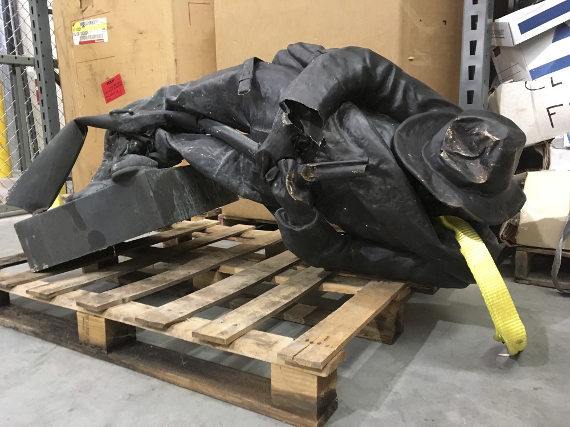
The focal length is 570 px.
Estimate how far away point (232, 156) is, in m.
1.896
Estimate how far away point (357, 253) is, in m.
1.803
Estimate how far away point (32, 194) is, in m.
1.972
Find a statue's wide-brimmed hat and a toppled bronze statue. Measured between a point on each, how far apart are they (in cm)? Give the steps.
Statue's wide-brimmed hat: pixel (465, 160), depth ≈ 147.4 cm
Toppled bronze statue: pixel (322, 127), depth ≈ 156.4 cm
Gap in the image plane ≈ 37.4 cm
Depth gap = 156.4 - 147.4 = 9.0 cm
Straight-line distance = √(gap in the image plane² + depth gap²) = √(37.4² + 9.0²) = 38.5 cm
